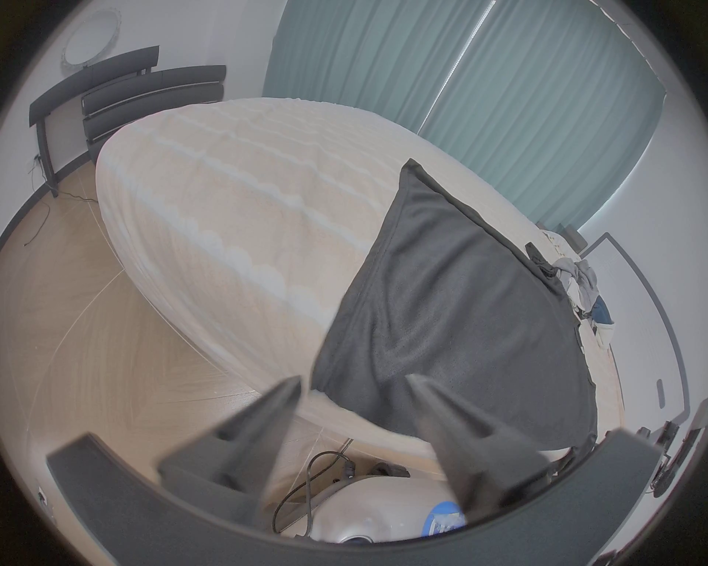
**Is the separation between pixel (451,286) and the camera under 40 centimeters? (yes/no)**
yes

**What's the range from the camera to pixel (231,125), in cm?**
about 22.6 centimeters

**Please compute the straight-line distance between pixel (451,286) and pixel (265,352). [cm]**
about 18.2 centimeters

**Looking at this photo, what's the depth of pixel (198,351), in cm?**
about 38.9 centimeters

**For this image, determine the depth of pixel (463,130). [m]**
about 1.101 meters

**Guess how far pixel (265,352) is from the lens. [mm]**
about 139 millimeters

